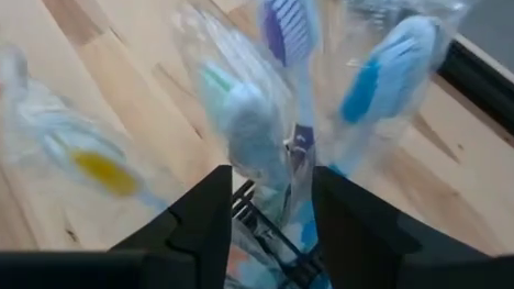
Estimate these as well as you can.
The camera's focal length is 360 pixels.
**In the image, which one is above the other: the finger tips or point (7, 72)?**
point (7, 72)

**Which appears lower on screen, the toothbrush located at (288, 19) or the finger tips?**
the finger tips

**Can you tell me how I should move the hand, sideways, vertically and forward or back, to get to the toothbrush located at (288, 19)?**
right 0.004 m / up 0.046 m / forward 0.013 m

